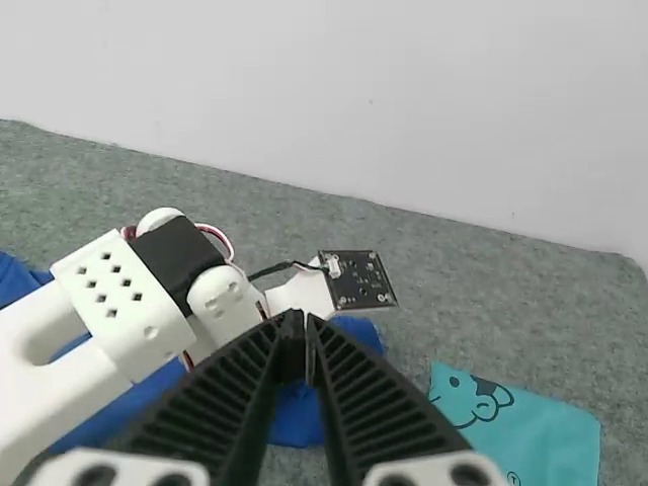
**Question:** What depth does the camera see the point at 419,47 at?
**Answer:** About 47.0 centimetres

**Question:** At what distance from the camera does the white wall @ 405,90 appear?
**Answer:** About 50.3 centimetres

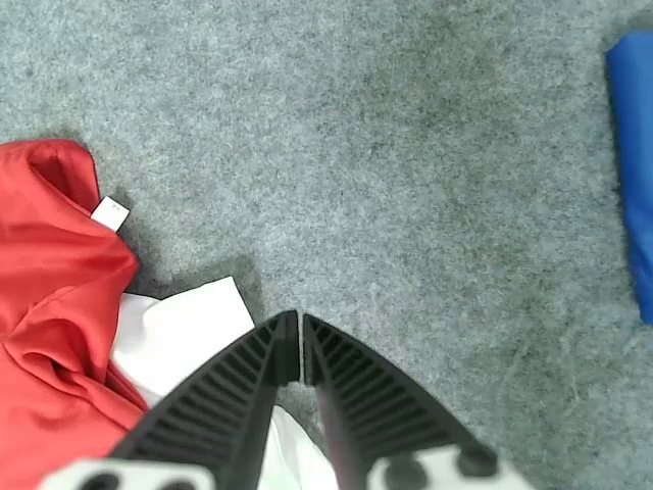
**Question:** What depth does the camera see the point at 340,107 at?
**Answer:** About 23.9 centimetres

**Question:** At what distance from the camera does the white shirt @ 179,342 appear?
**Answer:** About 22.4 centimetres

